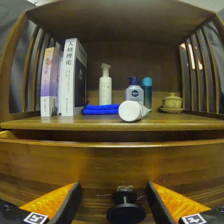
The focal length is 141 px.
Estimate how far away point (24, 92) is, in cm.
30.7
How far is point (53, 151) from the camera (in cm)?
13.5
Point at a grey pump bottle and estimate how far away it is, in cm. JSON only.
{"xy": [134, 91], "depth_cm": 43.6}
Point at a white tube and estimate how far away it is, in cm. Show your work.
Position in the image: (133, 110)
Edges: (119, 105), (142, 117)
Size in pixels = sqrt((142 - 119)^2 + (117 - 105)^2) = 26 px
True size ≈ 4.3 cm
Distance from the camera = focal length * true size / size in pixels = 141 * 4.3 / 26 = 23.3 cm
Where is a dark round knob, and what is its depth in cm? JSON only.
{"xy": [126, 210], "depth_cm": 10.8}
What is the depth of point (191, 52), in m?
0.417
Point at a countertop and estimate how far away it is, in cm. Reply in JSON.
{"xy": [33, 123], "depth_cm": 23.3}
